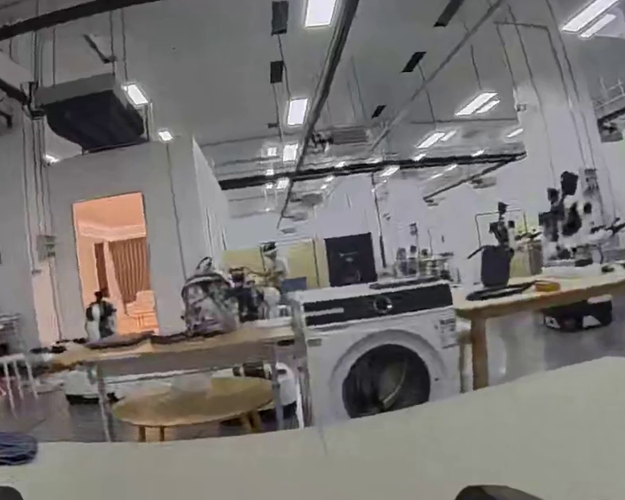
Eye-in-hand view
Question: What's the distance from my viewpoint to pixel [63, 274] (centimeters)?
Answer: 610.7 centimeters

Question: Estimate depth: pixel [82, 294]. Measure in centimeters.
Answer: 618.1 centimeters

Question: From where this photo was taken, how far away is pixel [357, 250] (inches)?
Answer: 339.0 inches

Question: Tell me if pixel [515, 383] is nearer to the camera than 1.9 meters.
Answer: yep

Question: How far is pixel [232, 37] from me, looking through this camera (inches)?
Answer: 298.6 inches

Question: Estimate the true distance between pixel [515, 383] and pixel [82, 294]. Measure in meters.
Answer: 6.389 meters

